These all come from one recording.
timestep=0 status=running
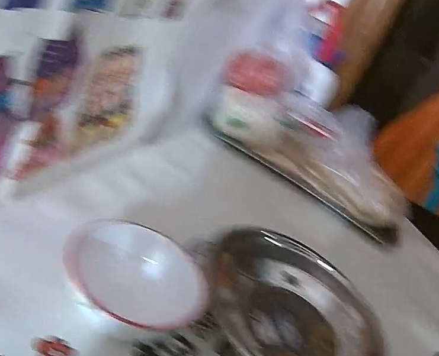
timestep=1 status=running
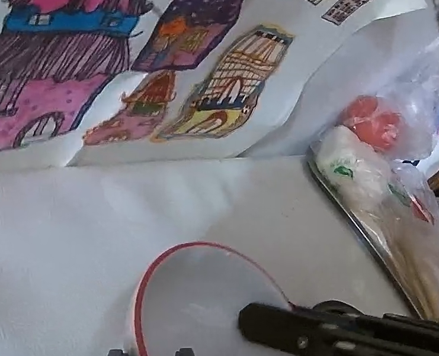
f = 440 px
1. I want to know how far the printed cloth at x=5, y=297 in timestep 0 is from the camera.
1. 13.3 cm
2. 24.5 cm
2.
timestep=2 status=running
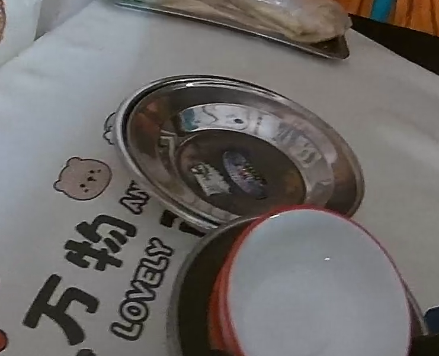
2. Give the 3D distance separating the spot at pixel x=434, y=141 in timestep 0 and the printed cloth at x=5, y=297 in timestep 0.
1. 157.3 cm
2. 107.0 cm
2.
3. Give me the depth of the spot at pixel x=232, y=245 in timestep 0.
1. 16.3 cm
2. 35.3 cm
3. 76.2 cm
2.
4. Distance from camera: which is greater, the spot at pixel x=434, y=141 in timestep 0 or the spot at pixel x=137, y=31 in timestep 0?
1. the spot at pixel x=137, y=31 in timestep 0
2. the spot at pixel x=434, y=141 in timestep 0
2.
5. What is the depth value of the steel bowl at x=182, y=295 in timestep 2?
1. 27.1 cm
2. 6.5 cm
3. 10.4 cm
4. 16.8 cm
4.
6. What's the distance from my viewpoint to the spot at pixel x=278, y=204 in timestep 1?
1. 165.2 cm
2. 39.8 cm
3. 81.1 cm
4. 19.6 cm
2.
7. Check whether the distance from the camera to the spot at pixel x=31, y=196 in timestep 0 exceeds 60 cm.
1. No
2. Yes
1.
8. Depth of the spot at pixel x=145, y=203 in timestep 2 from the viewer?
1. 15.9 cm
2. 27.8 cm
2.
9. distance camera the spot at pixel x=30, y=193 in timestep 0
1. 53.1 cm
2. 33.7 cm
2.
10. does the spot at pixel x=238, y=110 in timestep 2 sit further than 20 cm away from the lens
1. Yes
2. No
1.
